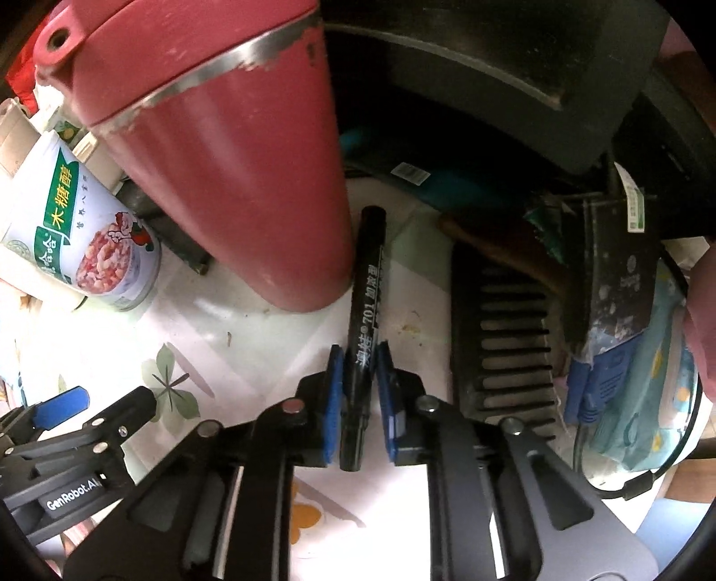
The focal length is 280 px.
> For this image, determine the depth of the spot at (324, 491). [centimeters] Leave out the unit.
10.7
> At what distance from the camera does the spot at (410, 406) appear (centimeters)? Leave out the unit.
8.1
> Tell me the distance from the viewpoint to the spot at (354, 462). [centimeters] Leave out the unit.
10.6
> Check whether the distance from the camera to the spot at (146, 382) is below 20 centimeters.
Yes
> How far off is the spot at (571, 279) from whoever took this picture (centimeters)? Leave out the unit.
6.2
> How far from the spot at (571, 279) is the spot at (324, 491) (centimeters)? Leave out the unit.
13.5
